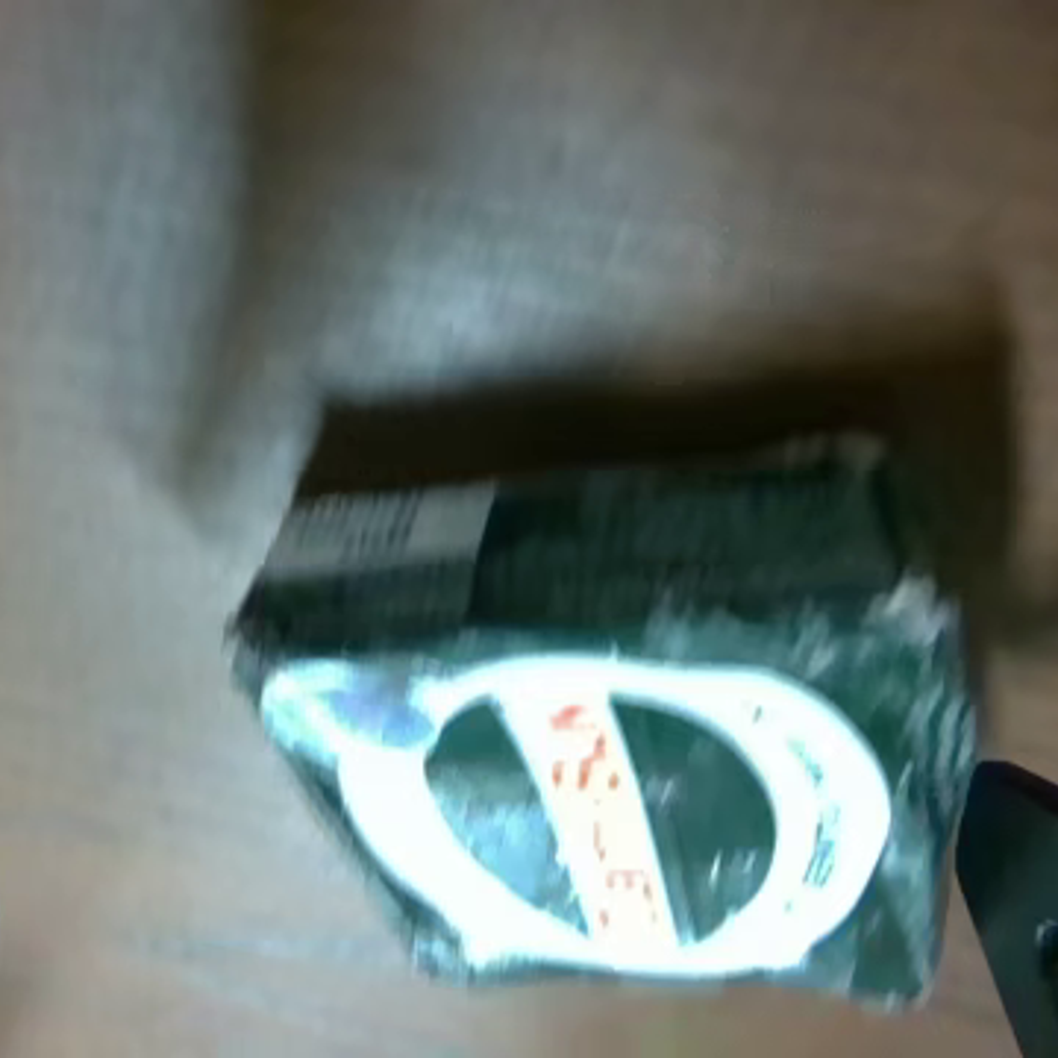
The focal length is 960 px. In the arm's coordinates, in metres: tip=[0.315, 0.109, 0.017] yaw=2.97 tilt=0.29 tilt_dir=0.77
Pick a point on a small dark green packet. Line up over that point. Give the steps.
Small dark green packet: pixel (659, 592)
Spot straight below the gripper: (445, 857)
Offset right in the image: about 0.017 m
Offset up in the image: about 0.032 m
Image right, in the arm's axes = (cos(yaw), sin(yaw)) = (cos(2.97), sin(2.97)) = (-0.985, 0.171)
Image up, in the arm's axes = (-sin(yaw), cos(yaw)) = (-0.171, -0.985)
Move = offset right * image right + offset up * image up = 0.017 * (-0.985, 0.171) + 0.032 * (-0.171, -0.985) = (-0.022, -0.029) m
New position = tip + move = (0.315, 0.109) + (-0.022, -0.029) = (0.293, 0.080) m
Length of the move = sqrt((-0.022)^2 + (-0.029)^2) = 0.036 m
Lined up to begin with (within 0.02 m)? 0.036 >= 0.02, so no
